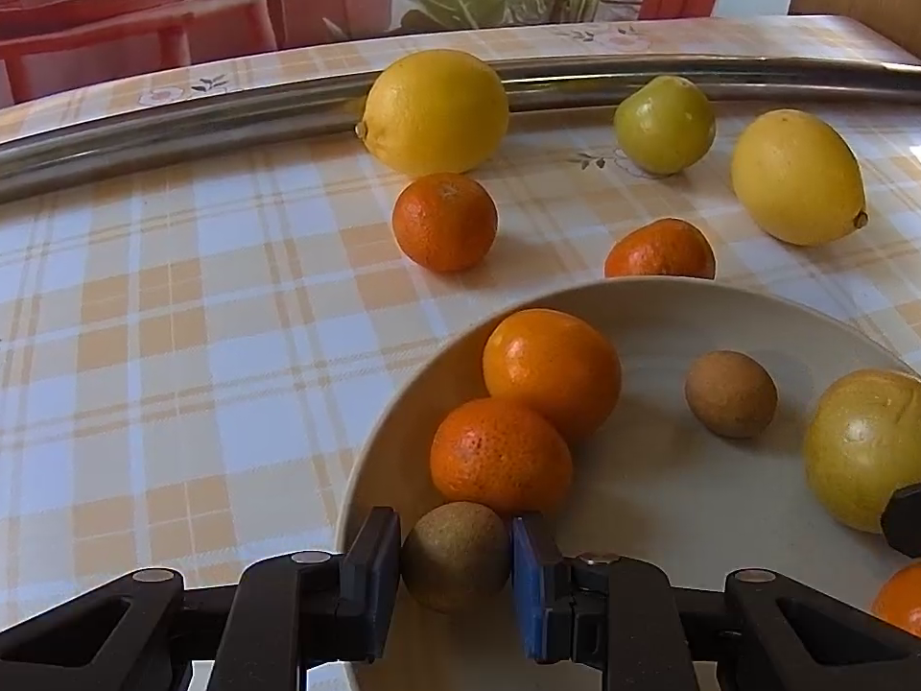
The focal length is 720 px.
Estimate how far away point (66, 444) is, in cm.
20.5
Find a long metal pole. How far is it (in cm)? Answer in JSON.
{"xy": [129, 156], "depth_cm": 30.0}
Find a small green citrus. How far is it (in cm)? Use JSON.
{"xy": [664, 126], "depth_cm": 29.7}
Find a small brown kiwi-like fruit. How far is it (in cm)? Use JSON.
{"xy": [454, 555], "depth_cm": 13.9}
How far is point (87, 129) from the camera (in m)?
0.292
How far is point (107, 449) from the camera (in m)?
0.205
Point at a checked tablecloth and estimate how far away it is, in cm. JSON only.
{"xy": [129, 331], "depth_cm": 23.9}
